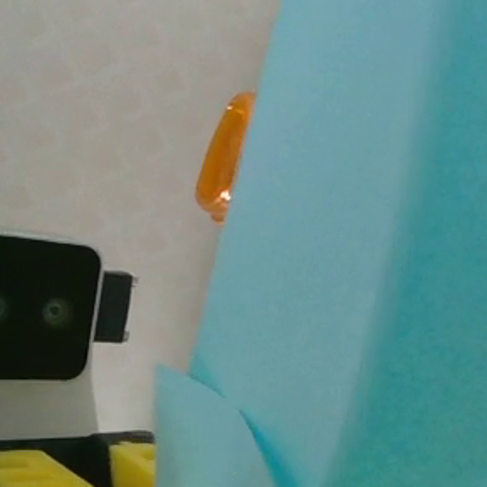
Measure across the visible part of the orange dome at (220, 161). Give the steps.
Actual size: about 8.1 cm
Edges: (208, 212), (238, 93)
Size in pixels = sqrt((238 - 208)^2 + (212 - 93)^2) = 123 px
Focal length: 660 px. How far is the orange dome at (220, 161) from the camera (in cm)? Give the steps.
Depth = focal length * actual size / size in pixels = 660 * 8.1 / 123 = 43.5 cm
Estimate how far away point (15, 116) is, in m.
0.642
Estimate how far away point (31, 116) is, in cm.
64.6
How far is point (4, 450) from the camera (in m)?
0.166
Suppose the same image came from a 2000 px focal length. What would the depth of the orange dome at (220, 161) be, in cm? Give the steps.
Depth = focal length * actual size / size in pixels = 2000 * 8.1 / 123 = 131.7 cm
